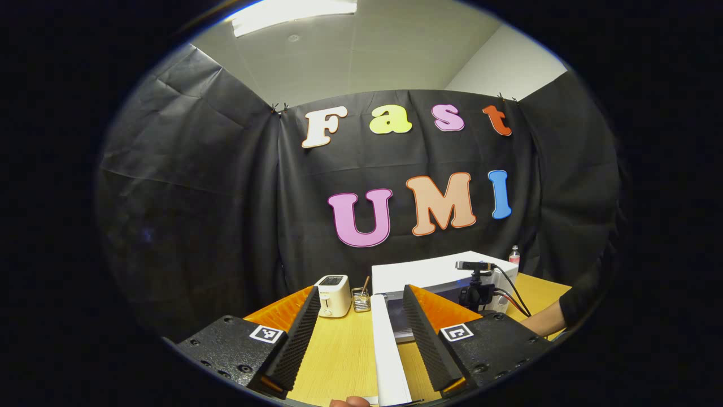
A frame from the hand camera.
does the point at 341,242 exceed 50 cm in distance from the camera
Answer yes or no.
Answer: Yes.
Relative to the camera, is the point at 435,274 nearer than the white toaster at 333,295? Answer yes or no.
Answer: Yes.
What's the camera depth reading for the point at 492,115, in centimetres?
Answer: 77.9 cm, roughly.
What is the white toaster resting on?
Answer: The wooden table.
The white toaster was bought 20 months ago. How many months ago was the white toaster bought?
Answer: The white toaster was bought 20 months ago.
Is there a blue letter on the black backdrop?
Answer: Yes, there is.
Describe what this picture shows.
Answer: A fisheye view past two black and orange gripper jaws shows a wooden table with a toaster and other items, in front of a black curtain with colourful letters on it.
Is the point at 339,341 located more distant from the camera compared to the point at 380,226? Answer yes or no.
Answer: No.
